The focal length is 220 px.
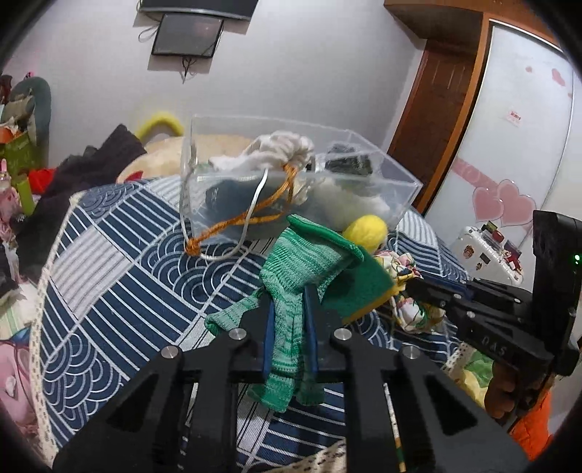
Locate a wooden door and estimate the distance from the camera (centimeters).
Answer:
(433,123), 157.2 centimeters

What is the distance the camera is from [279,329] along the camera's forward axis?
0.319ft

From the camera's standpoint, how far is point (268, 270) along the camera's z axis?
12.0 cm

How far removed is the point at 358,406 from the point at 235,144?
0.296 metres

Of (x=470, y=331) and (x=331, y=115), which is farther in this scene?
(x=331, y=115)

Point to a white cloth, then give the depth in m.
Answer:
[280,149], 0.159 m

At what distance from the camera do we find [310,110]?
156.1 cm

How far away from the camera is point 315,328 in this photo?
8.3 cm

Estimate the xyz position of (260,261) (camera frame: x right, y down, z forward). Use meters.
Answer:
(-0.026, 0.022, 0.191)

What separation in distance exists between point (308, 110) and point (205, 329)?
1774 millimetres

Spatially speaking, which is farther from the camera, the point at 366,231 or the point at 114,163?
the point at 114,163

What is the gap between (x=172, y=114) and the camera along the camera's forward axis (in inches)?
44.65

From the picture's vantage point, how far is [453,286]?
0.158 m

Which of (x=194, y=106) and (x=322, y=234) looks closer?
(x=322, y=234)

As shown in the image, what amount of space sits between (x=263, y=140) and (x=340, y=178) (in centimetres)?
7.0

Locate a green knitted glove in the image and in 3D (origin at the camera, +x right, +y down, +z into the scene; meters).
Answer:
(295, 276), at (0.002, 0.022, 0.121)

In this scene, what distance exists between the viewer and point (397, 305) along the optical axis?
167mm

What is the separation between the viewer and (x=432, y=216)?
1.220 m

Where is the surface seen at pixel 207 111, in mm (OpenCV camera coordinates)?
(-553, -816, 1243)

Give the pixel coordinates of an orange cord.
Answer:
(280, 193)

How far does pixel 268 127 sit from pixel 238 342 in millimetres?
275
